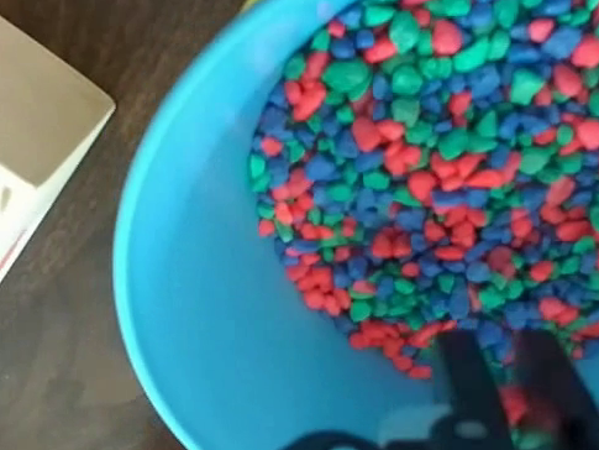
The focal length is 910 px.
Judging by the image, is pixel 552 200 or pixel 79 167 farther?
pixel 79 167

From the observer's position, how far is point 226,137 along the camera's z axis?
22.2cm

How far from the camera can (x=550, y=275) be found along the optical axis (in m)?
0.250

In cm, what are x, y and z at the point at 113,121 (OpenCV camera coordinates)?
(-6.2, -3.4, 30.7)

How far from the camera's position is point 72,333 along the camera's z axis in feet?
1.193

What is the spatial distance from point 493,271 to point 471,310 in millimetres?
15

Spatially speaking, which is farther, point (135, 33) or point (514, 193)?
point (135, 33)

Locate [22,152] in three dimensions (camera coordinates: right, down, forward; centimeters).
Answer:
(-7.6, -2.0, 25.6)

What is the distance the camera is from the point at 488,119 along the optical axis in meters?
0.226

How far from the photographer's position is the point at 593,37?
0.696 ft

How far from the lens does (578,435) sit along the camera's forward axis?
0.421 ft

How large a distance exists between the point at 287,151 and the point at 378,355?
0.250ft

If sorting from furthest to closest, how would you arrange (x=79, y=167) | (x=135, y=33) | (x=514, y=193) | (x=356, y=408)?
(x=79, y=167), (x=135, y=33), (x=356, y=408), (x=514, y=193)

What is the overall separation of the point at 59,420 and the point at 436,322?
20.3 centimetres

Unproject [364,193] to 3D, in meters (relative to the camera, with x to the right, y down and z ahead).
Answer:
(0.018, -0.008, 0.241)

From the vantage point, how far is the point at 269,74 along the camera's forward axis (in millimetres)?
213

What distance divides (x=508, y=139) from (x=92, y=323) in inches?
7.74

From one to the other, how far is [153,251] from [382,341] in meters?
0.090

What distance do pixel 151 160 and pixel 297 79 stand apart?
0.054m

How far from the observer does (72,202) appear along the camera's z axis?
328 millimetres

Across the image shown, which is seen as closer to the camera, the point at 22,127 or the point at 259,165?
the point at 259,165

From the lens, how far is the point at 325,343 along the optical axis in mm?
266

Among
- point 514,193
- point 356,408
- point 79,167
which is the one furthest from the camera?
point 79,167
